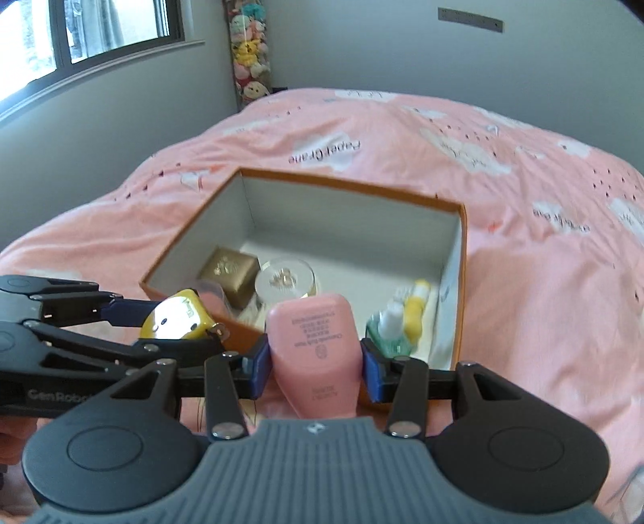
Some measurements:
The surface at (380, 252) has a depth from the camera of 42.0 cm.
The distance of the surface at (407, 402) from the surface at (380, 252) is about 36.3 cm.
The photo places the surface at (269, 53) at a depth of 176.4 cm.
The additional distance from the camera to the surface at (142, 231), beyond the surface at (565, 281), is 15.6 cm.
